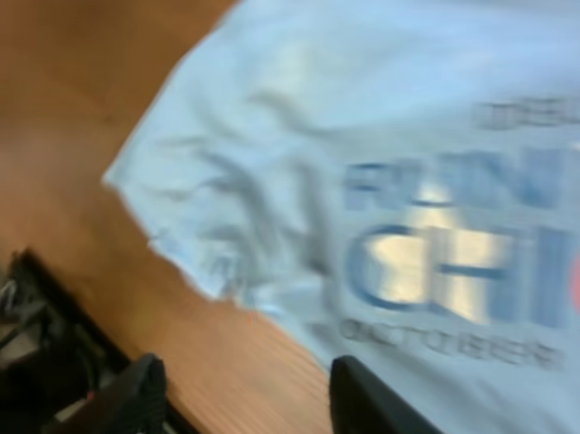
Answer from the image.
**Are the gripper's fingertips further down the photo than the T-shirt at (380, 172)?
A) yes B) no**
A

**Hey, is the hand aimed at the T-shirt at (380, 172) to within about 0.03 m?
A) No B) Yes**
A

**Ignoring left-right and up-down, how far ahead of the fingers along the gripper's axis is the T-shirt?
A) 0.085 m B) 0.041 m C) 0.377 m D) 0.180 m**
D

